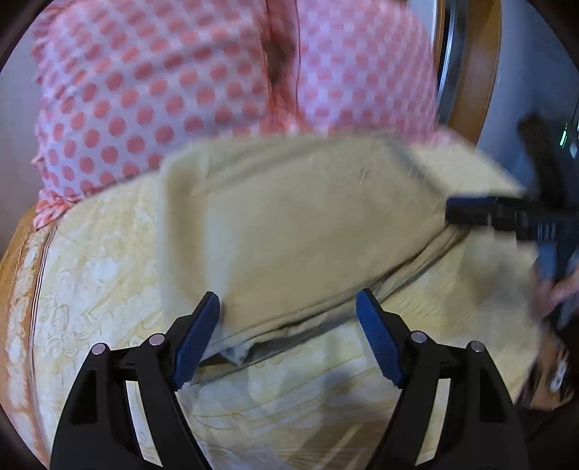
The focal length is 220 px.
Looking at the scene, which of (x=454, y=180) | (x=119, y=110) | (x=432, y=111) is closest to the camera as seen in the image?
(x=119, y=110)

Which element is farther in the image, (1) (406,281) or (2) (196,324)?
(1) (406,281)

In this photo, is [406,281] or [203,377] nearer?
[203,377]

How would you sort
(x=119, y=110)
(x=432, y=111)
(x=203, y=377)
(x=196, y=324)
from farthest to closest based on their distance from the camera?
(x=432, y=111), (x=119, y=110), (x=203, y=377), (x=196, y=324)

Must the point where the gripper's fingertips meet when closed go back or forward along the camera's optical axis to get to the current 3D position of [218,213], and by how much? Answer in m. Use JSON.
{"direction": "forward", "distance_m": 0.057}

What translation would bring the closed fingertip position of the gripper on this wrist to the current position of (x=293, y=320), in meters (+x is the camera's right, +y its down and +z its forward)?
(0.003, 0.014, -0.008)

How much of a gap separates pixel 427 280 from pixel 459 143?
604mm

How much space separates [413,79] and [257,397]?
55.1cm

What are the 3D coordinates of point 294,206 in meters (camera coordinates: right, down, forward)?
(0.005, -0.026, 0.195)

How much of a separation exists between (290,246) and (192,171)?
0.15 metres

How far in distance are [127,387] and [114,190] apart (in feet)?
0.89

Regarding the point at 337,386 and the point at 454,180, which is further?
the point at 454,180

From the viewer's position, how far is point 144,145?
0.810 ft

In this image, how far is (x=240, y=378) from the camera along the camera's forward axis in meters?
0.11

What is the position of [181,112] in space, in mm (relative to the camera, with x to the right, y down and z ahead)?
(-148, -171, 249)

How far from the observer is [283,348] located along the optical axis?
0.428ft

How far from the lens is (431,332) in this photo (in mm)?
136

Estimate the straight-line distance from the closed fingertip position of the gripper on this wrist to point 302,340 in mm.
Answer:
35

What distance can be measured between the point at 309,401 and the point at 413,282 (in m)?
0.13

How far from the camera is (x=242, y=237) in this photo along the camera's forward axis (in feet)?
0.54

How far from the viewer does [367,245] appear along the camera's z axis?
0.530 ft

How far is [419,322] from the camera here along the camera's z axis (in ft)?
0.47

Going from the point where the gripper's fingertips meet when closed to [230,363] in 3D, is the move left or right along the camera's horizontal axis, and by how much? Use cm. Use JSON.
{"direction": "left", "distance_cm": 3.6}

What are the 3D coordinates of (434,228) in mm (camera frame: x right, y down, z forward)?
(140, -8, 182)

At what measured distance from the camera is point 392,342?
0.07 metres

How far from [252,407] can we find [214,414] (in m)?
0.02

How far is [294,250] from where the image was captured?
6.04 inches
